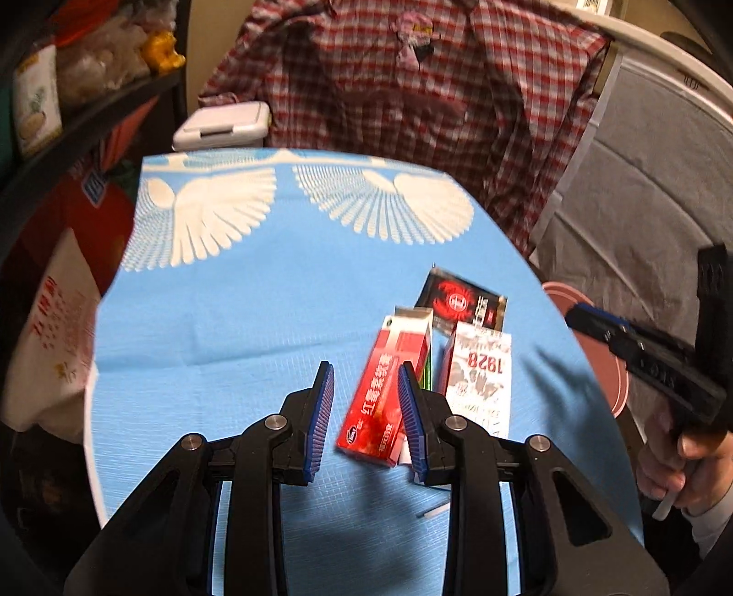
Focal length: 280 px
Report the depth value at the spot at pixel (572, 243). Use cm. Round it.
46 cm.
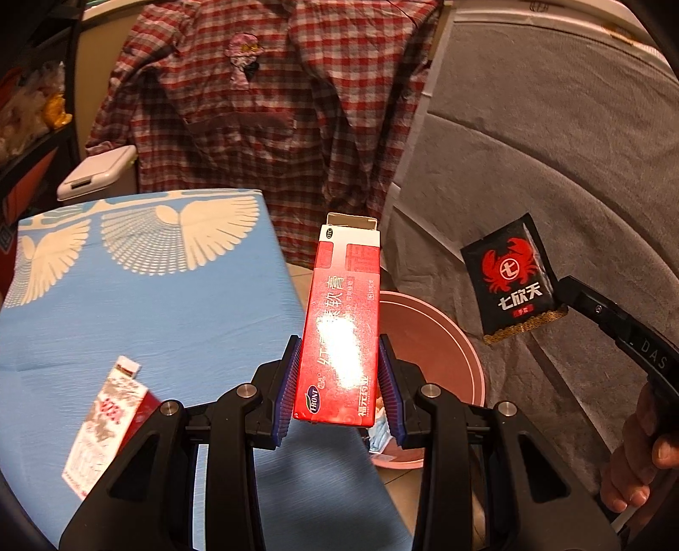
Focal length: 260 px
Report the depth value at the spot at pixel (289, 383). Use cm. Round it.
9 cm.
